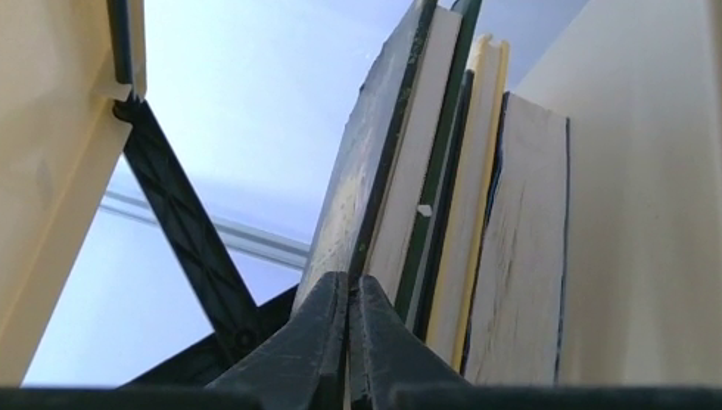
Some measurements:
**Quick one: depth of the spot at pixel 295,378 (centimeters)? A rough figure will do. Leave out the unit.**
8

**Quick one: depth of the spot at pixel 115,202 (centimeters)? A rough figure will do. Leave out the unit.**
81

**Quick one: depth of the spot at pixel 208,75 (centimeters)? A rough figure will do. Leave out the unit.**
57

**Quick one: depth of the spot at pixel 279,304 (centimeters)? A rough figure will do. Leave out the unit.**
35

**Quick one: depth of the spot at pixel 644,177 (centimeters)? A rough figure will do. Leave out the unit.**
19

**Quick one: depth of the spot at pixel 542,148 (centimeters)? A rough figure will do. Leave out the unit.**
24

